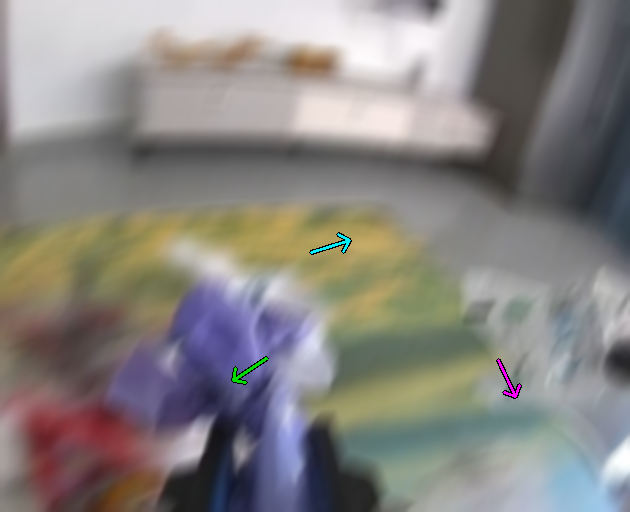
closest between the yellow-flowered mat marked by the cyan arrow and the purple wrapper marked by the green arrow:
The purple wrapper
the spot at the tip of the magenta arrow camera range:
22.5 cm
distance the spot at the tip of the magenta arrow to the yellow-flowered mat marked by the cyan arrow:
30.9 cm
